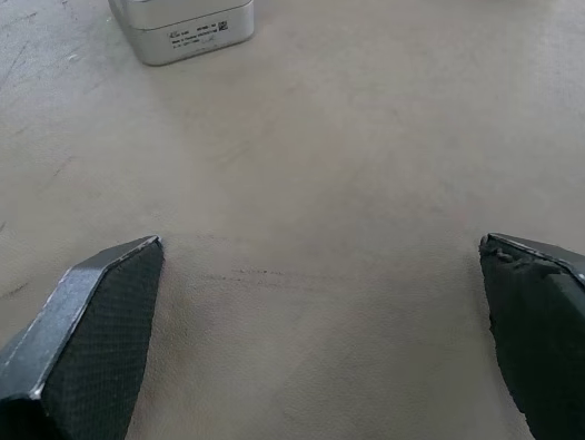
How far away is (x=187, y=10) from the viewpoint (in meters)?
0.136

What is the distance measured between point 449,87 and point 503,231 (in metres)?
0.057

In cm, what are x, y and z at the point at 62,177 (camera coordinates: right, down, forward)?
(-6.3, -1.2, 11.9)

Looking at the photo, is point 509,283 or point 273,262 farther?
point 273,262

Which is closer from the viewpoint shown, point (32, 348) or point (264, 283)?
point (32, 348)

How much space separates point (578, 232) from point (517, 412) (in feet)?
0.175

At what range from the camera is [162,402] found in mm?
88

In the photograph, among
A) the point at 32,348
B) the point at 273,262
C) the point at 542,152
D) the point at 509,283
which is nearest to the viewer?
the point at 32,348

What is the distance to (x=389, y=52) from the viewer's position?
6.16 inches

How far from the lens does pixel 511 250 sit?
0.089 m

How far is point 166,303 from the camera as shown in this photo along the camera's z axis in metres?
0.100

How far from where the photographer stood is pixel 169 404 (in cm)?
8.8

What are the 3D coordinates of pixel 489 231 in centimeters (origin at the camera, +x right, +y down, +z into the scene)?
(5.1, 0.3, 11.5)

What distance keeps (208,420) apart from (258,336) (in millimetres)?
20

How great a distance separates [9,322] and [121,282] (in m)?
0.040

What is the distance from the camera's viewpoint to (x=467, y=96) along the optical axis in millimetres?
146

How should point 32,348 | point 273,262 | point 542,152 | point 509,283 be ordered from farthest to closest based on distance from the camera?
point 542,152, point 273,262, point 509,283, point 32,348

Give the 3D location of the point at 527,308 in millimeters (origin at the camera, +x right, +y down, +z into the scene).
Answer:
(42, 16, 80)

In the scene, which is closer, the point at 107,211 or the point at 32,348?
the point at 32,348

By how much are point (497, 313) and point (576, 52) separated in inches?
5.04

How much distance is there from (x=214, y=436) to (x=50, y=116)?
10.6cm

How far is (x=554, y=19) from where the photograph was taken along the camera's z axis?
0.176m

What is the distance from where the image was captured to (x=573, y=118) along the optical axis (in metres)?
0.143
